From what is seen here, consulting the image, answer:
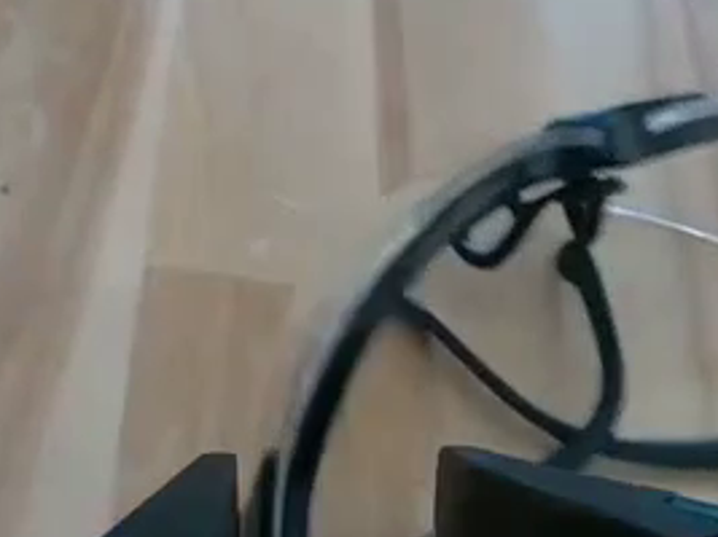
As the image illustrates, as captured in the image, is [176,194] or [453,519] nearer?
[453,519]

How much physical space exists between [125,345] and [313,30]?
9.7 centimetres

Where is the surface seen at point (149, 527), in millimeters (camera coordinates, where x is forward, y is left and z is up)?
(79, 20, -24)

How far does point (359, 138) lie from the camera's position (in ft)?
0.626

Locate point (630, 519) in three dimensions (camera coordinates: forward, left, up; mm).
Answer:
(72, -22, -21)

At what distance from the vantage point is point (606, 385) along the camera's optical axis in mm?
165

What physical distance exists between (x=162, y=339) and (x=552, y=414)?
0.236 ft

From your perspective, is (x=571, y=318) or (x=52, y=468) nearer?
(x=52, y=468)

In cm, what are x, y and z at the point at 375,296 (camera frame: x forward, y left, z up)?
(12.7, -0.2, -0.4)

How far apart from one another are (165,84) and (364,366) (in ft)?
0.244

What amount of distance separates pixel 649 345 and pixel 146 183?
10.5 centimetres

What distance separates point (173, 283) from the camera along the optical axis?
15.4 centimetres

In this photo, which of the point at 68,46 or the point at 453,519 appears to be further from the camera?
the point at 68,46

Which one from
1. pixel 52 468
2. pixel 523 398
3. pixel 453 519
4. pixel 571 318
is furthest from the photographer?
pixel 571 318

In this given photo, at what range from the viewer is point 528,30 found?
23.2 cm

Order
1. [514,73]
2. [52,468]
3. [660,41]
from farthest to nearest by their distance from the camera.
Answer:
[660,41]
[514,73]
[52,468]

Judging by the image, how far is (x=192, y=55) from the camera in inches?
7.48

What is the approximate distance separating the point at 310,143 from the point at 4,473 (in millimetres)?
94

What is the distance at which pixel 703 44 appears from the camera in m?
0.252

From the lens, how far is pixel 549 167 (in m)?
0.140

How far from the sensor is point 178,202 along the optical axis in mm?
165

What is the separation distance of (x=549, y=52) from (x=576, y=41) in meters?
0.010

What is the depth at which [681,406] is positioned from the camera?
6.87 inches
